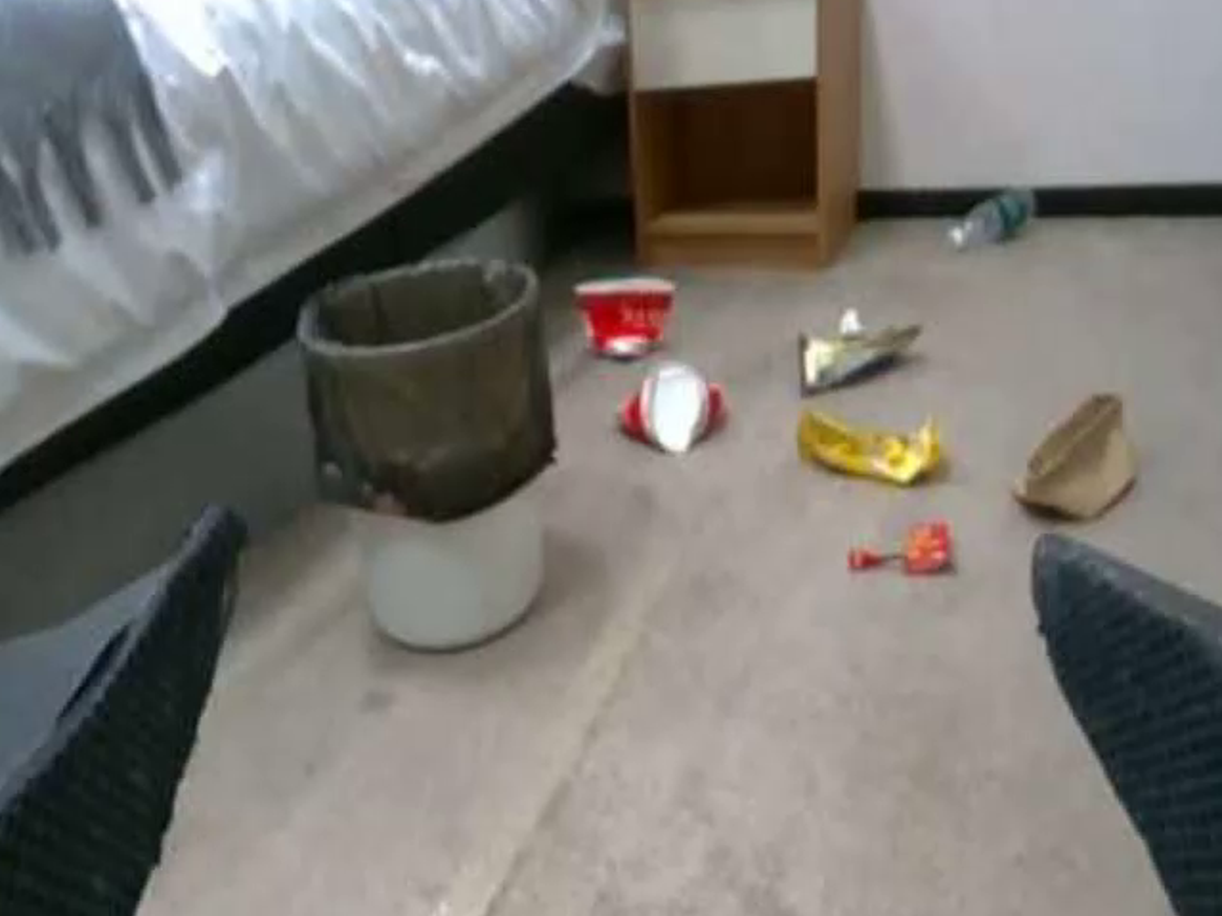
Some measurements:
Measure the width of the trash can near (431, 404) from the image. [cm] Approx. 23.6 centimetres
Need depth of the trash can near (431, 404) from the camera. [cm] Approx. 87.2 centimetres
